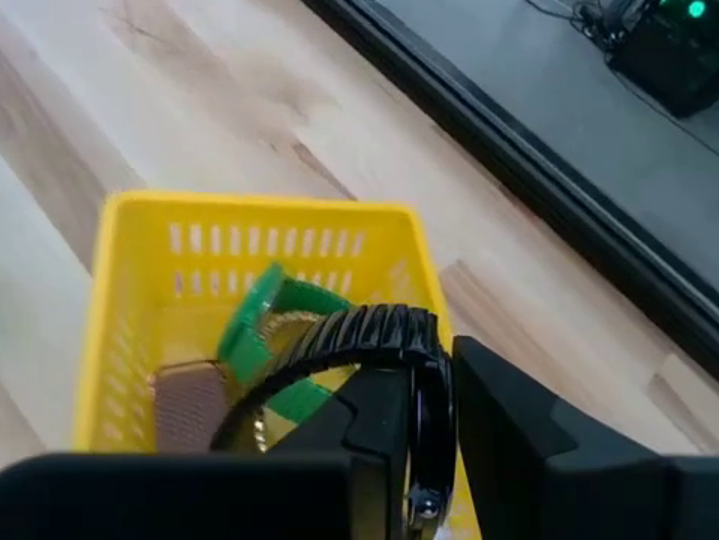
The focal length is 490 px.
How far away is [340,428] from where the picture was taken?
2.57 inches

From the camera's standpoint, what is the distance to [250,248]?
19.5cm

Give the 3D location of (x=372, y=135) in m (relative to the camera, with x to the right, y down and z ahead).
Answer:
(0.008, -0.084, 0.307)

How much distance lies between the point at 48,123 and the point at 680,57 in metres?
2.646

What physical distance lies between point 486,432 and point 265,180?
0.212 meters

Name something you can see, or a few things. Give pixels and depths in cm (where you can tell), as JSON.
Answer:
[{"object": "yellow tray", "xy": [131, 285], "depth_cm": 17.0}, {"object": "dark ring", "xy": [342, 354]}, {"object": "green ring", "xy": [265, 323]}]

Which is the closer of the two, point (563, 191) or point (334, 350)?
point (334, 350)

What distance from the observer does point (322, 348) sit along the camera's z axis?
0.312 ft

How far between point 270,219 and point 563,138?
201.1 cm

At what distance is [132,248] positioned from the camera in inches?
6.83

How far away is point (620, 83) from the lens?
2.326 metres

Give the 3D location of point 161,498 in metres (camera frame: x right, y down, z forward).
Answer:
(-0.014, 0.017, 0.036)

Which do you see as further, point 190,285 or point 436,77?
point 436,77

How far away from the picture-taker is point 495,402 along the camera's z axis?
0.240ft

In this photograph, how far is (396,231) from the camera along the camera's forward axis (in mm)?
200

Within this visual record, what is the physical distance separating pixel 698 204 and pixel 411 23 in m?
1.430

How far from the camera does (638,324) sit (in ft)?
0.901

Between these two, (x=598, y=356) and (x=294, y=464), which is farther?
(x=598, y=356)
